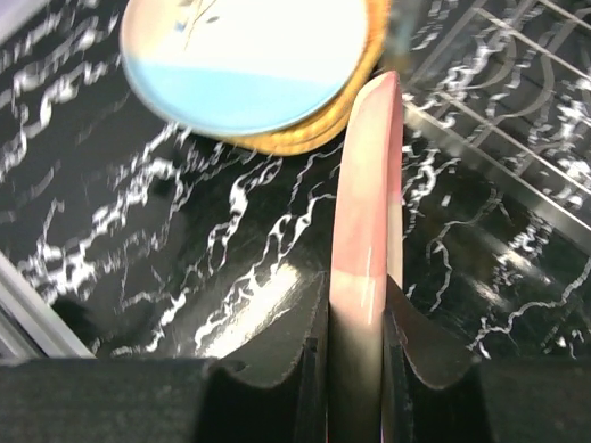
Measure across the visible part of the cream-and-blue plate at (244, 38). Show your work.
Real size ≈ 20.7 cm
Edge pixels: (121, 42), (364, 42)
Apparent size = 364 - 121 = 243 px
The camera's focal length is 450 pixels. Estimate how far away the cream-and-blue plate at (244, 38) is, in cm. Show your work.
Depth = focal length · real size / apparent size = 450 · 20.7 / 243 = 38.3 cm
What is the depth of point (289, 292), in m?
0.369
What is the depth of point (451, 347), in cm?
8.5
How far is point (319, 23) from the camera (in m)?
0.371
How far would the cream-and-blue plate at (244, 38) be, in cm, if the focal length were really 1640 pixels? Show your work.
Depth = focal length · real size / apparent size = 1640 · 20.7 / 243 = 139.7 cm
